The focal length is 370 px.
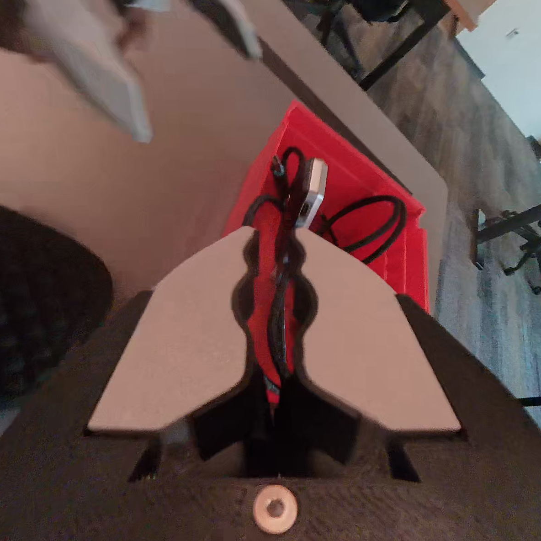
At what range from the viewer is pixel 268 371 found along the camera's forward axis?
1.159 feet

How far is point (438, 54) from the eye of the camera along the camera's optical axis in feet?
11.53

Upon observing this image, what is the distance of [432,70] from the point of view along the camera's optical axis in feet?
10.64

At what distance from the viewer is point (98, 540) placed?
0.05 m

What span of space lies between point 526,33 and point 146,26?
15.989ft

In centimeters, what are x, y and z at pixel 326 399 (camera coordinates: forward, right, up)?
(7.0, 1.1, -2.4)

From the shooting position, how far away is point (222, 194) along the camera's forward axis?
40.7 centimetres

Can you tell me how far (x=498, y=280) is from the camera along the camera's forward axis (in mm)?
2455

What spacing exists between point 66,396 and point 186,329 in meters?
0.03

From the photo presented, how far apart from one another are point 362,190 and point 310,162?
7.35 inches

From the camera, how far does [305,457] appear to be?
0.29 metres

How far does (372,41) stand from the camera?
2.68 metres

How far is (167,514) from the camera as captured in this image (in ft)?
0.17

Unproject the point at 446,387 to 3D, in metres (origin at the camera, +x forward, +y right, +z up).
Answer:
(0.072, 0.034, -0.022)

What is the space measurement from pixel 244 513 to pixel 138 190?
1.115ft

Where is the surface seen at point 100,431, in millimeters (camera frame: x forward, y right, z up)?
(65, -29, -27)
